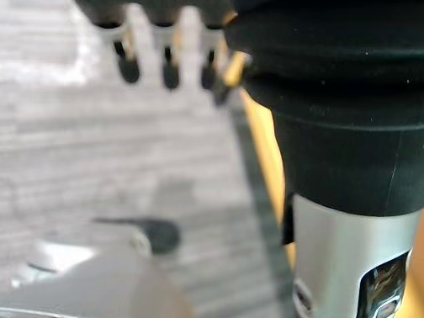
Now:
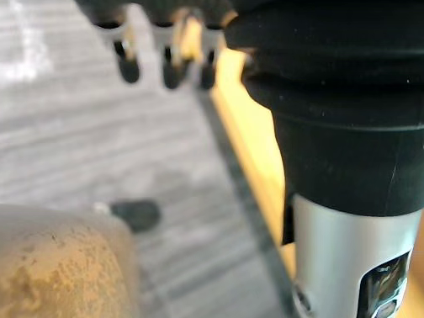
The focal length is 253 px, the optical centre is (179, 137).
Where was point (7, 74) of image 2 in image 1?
[58, 76]
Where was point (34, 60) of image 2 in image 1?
[85, 67]
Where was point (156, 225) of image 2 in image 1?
[175, 248]
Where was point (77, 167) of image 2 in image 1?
[109, 176]
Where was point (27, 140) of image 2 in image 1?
[67, 141]
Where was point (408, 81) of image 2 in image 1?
on the gripper
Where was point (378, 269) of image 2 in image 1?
on the gripper
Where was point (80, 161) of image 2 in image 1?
[112, 170]
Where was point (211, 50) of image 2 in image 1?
on the gripper
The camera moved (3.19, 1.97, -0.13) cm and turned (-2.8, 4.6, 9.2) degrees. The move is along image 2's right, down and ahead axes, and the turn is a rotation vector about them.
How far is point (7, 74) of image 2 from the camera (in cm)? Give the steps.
Same point in image 1: (58, 76)
Lens distortion: small
With the camera's turn undone = (58, 76) rotated by (2.8, -4.6, -9.2) degrees = (21, 83)
Shift in x = 21 - 7 = 14 px
Pixels from centre = 21 - 179 = -158 px
Depth = (focal length * move right - pixels from centre * move ahead) / shift = (253 * 3.19 - (-158) * (-0.13)) / 14 = (807.07 - 20.54) / 14 = 786.53 / 14 = 56.2 cm
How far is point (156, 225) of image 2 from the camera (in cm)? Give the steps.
Same point in image 1: (175, 248)
Lens distortion: small
With the camera's turn undone = (175, 248) rotated by (2.8, -4.6, -9.2) degrees = (172, 235)
Shift in x = 172 - 156 = 16 px
Pixels from centre = 172 - 179 = -7 px
Depth = (focal length * move right - pixels from centre * move ahead) / shift = (253 * 3.19 - (-7) * (-0.13)) / 16 = (807.07 - 0.91) / 16 = 806.16 / 16 = 50.4 cm
